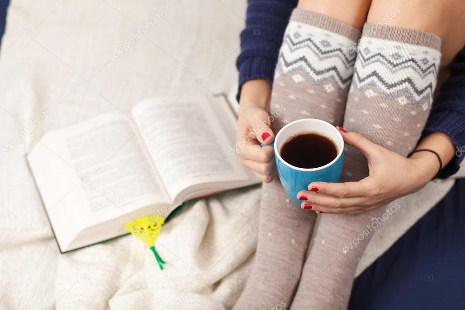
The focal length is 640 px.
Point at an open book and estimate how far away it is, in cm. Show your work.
Location: (134, 165)
Endpoints: (41, 197), (235, 132)
Size in the image = sqrt((235 - 41)**2 + (197 - 132)**2) = 205 px
Actual size ~ 30.9 cm
Distance = focal length * actual size / size in the image = 640 * 30.9 / 205 = 96.5 cm
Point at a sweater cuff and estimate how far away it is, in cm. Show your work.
Location: (256, 71)
Endpoints: (239, 80), (275, 60)
Size in the image = sqrt((275 - 239)**2 + (80 - 60)**2) = 41 px
Actual size ~ 6.1 cm
Distance = focal length * actual size / size in the image = 640 * 6.1 / 41 = 95.2 cm
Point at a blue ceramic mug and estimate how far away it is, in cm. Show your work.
Location: (312, 174)
Endpoints: (290, 197), (322, 120)
Size in the image = sqrt((322 - 290)**2 + (197 - 120)**2) = 83 px
Actual size ~ 10.0 cm
Distance = focal length * actual size / size in the image = 640 * 10.0 / 83 = 77.1 cm
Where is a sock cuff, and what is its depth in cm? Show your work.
Location: (402, 35)
Endpoints: (363, 28), (440, 42)
Size in the image = sqrt((440 - 363)**2 + (42 - 28)**2) = 78 px
Actual size ~ 9.5 cm
Distance = focal length * actual size / size in the image = 640 * 9.5 / 78 = 77.9 cm
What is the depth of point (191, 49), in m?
1.202
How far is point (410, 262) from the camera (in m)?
0.901
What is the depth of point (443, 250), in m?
0.902
